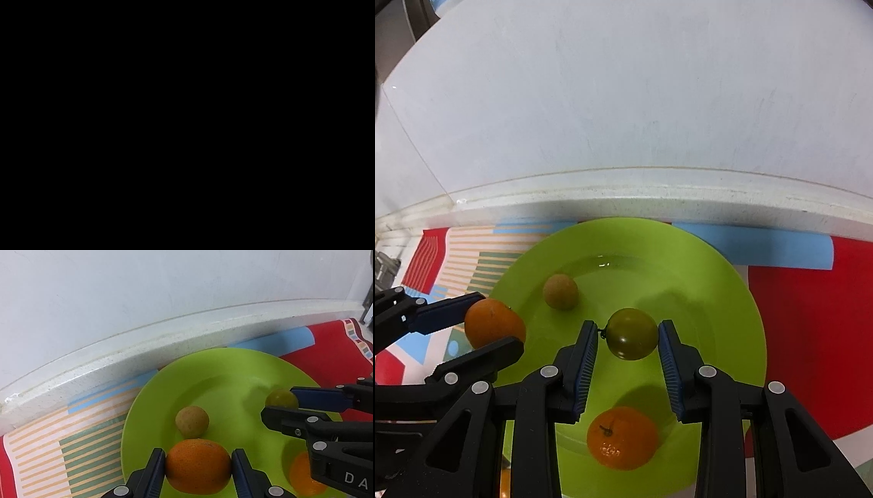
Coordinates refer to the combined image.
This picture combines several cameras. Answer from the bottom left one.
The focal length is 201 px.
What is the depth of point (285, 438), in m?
0.180
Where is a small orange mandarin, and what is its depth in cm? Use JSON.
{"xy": [300, 476], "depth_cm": 13.5}
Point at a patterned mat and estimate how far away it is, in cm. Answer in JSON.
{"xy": [37, 442], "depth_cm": 15.8}
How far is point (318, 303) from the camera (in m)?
0.263
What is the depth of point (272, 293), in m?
0.214
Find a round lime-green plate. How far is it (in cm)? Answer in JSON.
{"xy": [233, 370], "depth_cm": 21.3}
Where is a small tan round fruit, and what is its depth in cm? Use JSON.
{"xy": [192, 421], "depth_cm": 16.5}
